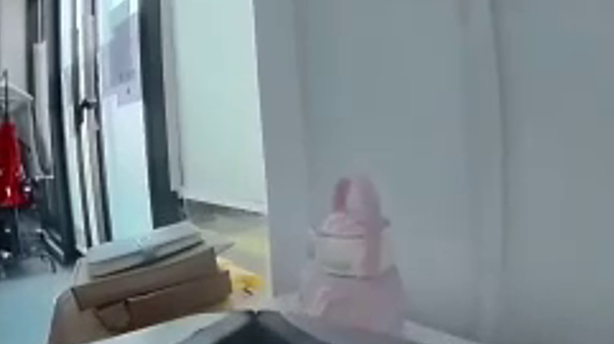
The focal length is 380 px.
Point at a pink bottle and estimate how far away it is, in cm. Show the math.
Position in the image: (352, 286)
Endpoints: (309, 254), (391, 254)
Span in the image = 391 - 309 = 82 px
Physical span: about 7.6 cm
Distance from the camera = focal length * physical span / span in the image = 380 * 7.6 / 82 = 35.2 cm
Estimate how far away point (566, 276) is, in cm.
34.6
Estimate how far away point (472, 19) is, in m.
0.425
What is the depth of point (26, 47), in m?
3.146
